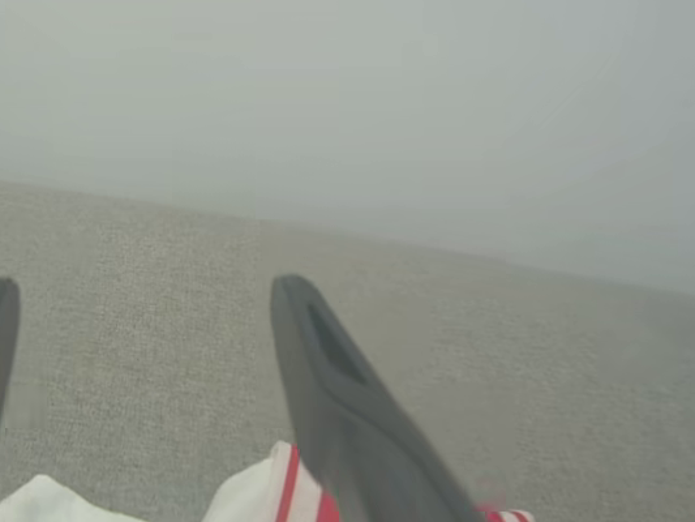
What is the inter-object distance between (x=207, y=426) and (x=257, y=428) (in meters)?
0.021

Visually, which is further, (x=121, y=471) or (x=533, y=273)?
(x=533, y=273)

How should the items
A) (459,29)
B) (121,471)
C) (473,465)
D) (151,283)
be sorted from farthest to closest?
(459,29) → (151,283) → (473,465) → (121,471)

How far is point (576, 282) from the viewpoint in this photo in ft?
1.568

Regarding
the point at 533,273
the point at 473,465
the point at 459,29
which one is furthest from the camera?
the point at 459,29

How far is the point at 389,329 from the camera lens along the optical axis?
0.359 m

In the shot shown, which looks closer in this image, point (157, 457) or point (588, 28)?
point (157, 457)

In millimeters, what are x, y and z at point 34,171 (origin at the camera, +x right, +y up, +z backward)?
(-299, 88, -569)

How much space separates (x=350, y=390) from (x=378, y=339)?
10.47 inches

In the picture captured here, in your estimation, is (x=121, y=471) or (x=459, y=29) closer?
(x=121, y=471)

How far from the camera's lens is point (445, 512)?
0.230ft

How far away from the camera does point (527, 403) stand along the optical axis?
1.112ft

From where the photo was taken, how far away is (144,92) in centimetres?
55.4

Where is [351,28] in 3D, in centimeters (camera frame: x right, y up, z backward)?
(0.2, 20.0, -56.6)

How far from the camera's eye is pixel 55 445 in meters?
0.227

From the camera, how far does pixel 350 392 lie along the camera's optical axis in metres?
0.082

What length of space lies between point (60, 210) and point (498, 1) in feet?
1.346

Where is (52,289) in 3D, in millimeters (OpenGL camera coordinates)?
(-148, -15, -302)

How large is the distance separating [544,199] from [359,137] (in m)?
0.200

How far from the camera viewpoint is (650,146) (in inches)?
27.16

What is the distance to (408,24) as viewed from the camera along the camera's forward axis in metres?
0.576

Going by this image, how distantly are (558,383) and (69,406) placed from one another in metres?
0.245

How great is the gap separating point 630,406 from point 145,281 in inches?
9.99
